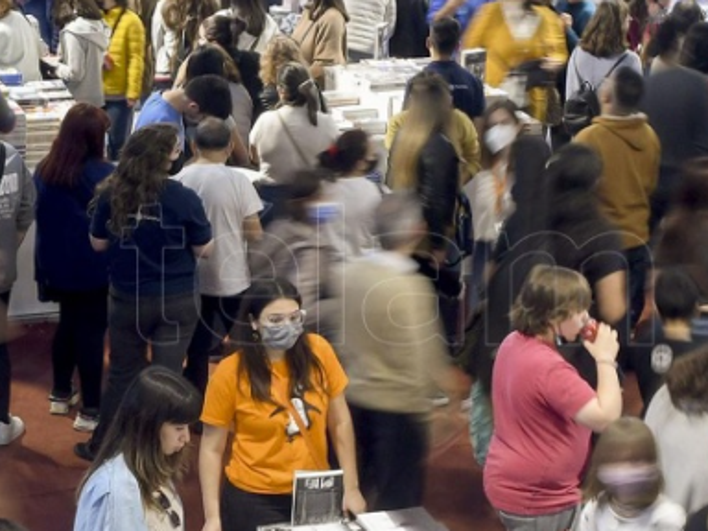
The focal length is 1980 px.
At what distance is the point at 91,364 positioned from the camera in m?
7.09

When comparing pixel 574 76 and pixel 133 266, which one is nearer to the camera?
pixel 133 266

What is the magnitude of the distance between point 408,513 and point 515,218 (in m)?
1.56

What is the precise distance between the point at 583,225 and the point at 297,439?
1.41 metres

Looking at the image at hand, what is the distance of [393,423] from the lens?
18.2 ft

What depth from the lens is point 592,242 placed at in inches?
245

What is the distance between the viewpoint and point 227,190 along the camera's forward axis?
6.58 metres

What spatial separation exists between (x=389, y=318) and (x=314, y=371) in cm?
25

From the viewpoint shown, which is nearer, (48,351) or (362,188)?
(362,188)

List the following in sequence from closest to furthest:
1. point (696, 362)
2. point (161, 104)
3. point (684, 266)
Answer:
point (696, 362) → point (684, 266) → point (161, 104)

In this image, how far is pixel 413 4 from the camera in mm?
11956

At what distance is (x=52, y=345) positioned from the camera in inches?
296

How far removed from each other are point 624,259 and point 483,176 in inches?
39.6

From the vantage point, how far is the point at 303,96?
303 inches

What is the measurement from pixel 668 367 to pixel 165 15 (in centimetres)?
504

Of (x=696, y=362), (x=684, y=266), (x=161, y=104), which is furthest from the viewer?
(x=161, y=104)

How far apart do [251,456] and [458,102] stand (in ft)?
11.1

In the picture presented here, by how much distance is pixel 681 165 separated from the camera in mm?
7606

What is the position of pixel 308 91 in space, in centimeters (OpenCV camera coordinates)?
(-17, -67, 768)

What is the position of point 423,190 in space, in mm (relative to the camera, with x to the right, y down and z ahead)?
(245, -265, 7023)

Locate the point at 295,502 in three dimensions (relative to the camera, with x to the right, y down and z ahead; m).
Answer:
(-0.15, 0.62, 5.23)

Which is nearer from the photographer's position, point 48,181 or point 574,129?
point 48,181

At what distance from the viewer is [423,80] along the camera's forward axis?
7.10m
